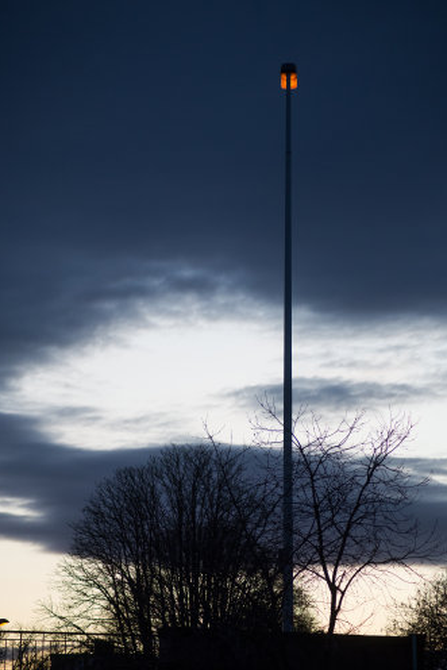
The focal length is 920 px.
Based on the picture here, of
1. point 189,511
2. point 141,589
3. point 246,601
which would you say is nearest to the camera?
point 246,601

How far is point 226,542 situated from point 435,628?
1139 inches

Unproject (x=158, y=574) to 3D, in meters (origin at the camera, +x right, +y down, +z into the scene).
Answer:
(-2.15, 7.95, 30.54)

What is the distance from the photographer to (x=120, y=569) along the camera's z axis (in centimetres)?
3894

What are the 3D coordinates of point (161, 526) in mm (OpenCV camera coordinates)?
(-2612, 8038, 38751)

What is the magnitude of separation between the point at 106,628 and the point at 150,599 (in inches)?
335

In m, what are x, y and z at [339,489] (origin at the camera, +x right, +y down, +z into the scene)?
(2.25, 3.00, 17.94)

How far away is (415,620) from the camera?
5003cm

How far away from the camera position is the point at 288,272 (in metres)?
25.8

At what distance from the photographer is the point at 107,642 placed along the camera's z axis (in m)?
23.5

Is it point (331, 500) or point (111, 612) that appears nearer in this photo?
point (331, 500)

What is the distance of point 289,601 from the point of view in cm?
1791

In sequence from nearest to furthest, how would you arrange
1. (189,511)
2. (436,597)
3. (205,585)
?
(205,585) < (189,511) < (436,597)

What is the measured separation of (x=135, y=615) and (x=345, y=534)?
14278 mm

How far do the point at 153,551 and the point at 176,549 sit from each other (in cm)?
451

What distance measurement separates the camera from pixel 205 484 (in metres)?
36.9

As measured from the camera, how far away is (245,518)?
17.3 metres

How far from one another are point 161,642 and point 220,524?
17.2 feet

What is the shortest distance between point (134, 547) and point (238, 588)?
73.3 ft

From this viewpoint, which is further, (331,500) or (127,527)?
(127,527)

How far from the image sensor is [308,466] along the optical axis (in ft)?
59.8

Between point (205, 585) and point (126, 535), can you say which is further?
point (126, 535)

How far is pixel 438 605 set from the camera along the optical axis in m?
48.9
